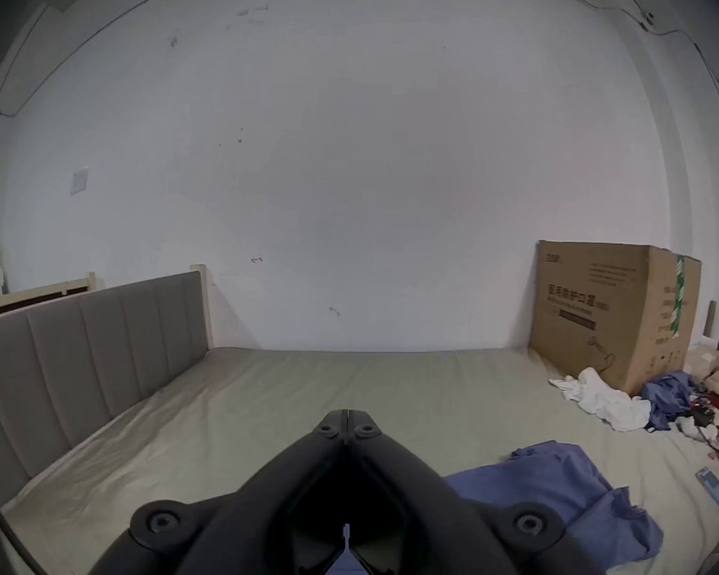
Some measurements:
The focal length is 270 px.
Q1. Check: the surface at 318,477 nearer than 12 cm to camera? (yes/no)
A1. Yes

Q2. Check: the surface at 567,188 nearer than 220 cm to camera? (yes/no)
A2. Yes

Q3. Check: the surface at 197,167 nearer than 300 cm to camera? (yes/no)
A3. Yes

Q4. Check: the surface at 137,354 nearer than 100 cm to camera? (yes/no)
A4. Yes

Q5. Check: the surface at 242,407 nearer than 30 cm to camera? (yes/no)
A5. No

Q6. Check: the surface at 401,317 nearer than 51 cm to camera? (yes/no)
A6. No

